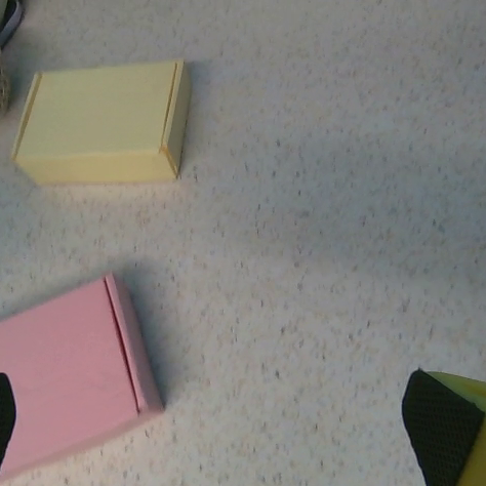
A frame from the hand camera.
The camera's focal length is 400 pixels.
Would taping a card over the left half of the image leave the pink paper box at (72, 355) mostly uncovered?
No

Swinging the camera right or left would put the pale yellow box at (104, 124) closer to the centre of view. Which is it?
Left

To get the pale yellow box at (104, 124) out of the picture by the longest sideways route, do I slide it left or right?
Right

